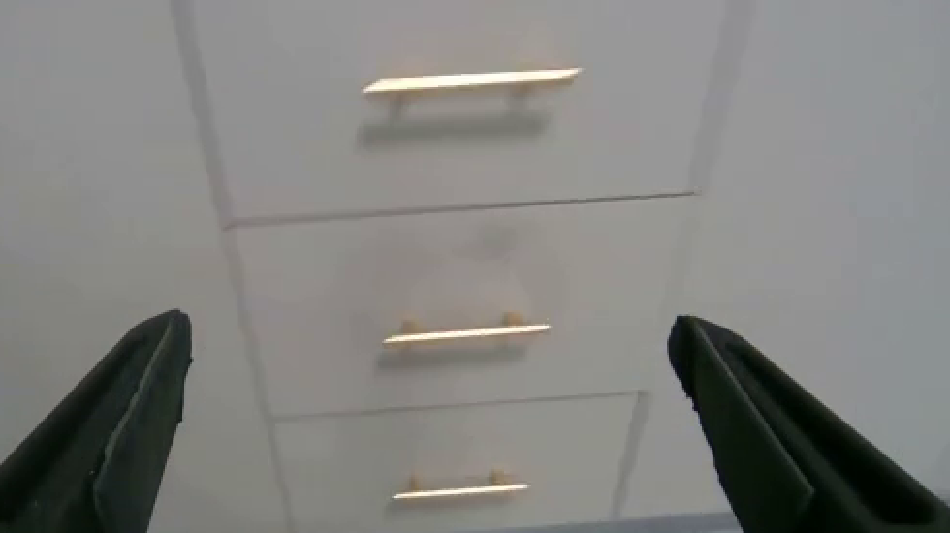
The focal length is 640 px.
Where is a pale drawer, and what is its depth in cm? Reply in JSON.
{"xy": [328, 148], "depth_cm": 51.7}
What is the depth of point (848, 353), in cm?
70.0
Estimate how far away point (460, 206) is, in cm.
55.7
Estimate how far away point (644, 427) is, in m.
0.745
